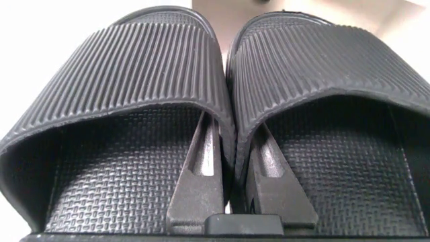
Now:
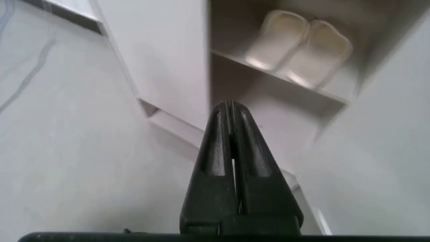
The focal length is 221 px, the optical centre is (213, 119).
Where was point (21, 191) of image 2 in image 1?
out of view
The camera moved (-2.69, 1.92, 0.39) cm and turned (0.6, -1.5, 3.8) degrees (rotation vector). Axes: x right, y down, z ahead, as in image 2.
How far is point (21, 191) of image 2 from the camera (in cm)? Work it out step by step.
In image 1: out of view, so can't triangulate
Depth ≈ 76.6 cm
